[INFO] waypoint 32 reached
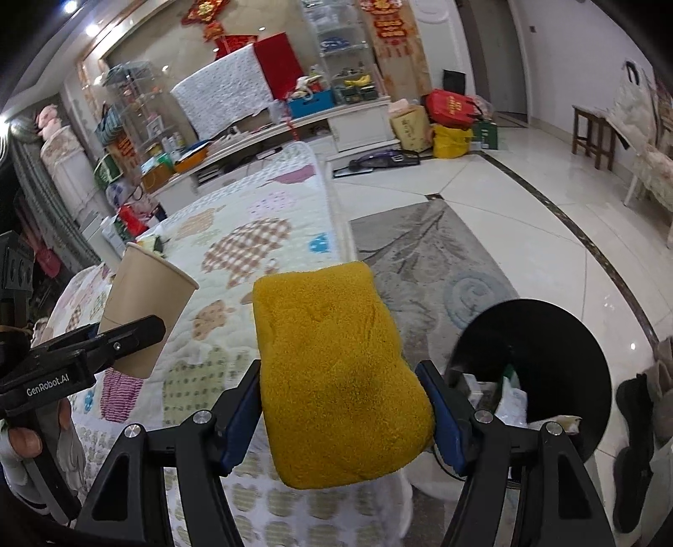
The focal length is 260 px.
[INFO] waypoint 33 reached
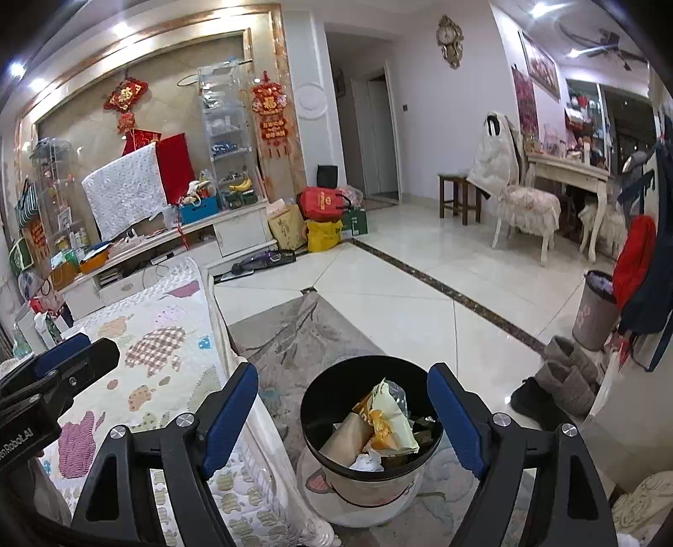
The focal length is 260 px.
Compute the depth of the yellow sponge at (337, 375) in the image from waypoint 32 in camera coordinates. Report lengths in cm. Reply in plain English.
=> The yellow sponge at (337, 375) in the image from waypoint 32 lies at roughly 9.4 cm from the camera.
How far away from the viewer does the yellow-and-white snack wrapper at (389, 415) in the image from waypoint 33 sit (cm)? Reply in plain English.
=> The yellow-and-white snack wrapper at (389, 415) in the image from waypoint 33 appears at a camera distance of 30.1 cm.
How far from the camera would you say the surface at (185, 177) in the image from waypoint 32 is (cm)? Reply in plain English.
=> The z-distance from the camera to the surface at (185, 177) in the image from waypoint 32 is 156.4 cm.
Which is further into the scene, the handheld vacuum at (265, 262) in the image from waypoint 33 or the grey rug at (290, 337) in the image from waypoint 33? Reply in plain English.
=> For the handheld vacuum at (265, 262) in the image from waypoint 33 versus the grey rug at (290, 337) in the image from waypoint 33, the deeper object is the handheld vacuum.
